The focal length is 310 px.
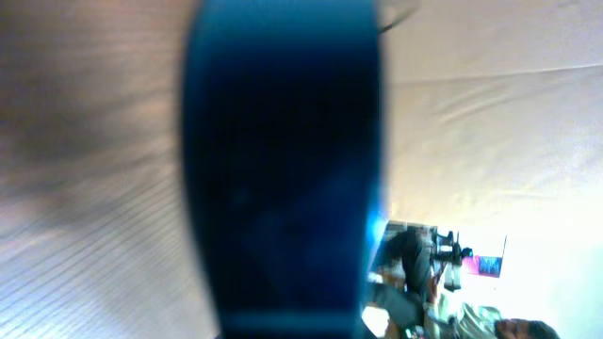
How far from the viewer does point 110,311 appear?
0.191 metres

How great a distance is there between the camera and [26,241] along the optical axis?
15.4cm

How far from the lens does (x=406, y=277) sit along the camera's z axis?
194.4 cm

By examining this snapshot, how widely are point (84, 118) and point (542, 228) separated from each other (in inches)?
35.64

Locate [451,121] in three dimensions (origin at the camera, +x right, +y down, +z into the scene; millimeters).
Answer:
(351, -116, 725)

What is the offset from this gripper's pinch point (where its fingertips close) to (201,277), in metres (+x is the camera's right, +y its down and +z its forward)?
(-0.086, 0.057, 0.162)

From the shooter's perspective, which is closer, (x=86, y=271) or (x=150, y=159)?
(x=86, y=271)

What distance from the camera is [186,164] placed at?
24.7 cm

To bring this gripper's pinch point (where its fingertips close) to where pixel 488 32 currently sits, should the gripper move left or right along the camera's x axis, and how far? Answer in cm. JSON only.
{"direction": "right", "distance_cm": 37.5}

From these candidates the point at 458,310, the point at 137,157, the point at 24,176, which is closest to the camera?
the point at 24,176

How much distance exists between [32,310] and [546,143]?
0.832m

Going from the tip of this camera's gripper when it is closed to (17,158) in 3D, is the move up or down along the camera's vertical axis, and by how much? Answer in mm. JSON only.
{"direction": "up", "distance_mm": 39}

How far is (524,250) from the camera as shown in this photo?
2473 mm

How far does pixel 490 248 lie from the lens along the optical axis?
8.036 feet

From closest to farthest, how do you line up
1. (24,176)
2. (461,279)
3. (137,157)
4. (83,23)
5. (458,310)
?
(24,176)
(83,23)
(137,157)
(458,310)
(461,279)

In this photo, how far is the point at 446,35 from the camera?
65.5 cm

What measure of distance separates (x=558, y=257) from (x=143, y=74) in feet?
10.357

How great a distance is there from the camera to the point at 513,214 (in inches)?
29.33

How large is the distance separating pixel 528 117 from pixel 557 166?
5.02 inches

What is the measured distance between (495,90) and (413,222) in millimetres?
426

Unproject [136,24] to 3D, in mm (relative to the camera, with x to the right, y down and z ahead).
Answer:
(-115, -99, 207)

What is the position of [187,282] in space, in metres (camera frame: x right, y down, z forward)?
(-0.094, 0.091, 0.248)

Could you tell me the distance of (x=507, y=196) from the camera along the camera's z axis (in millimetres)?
734

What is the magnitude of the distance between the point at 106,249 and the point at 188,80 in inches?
5.51

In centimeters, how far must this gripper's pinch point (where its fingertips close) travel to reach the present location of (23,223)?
15.1

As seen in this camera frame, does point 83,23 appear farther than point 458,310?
No

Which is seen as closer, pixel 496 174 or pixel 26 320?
pixel 26 320
